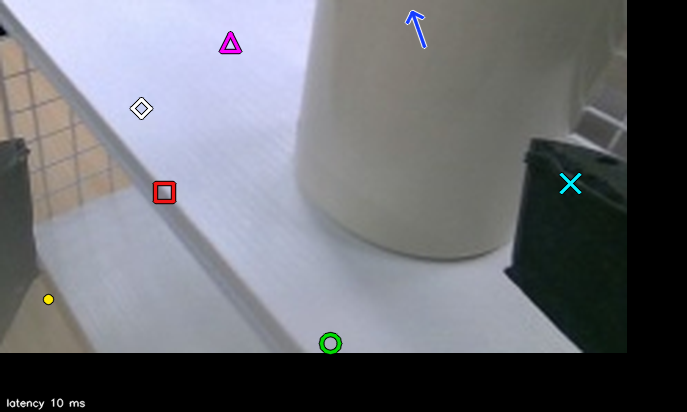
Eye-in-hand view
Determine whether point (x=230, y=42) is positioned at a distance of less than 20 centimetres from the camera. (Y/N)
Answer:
N.
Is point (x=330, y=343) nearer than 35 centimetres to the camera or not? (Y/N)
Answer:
Y.
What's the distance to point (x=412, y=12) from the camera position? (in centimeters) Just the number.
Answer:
13.7
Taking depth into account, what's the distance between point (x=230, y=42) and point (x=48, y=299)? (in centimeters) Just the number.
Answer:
23.1
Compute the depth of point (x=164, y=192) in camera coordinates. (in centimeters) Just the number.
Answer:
18.8
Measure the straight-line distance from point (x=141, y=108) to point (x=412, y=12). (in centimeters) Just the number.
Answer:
11.8
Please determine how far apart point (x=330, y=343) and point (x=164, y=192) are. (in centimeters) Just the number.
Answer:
7.1
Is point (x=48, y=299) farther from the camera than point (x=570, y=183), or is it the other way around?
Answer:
point (x=48, y=299)
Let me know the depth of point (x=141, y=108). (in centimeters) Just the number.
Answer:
21.8
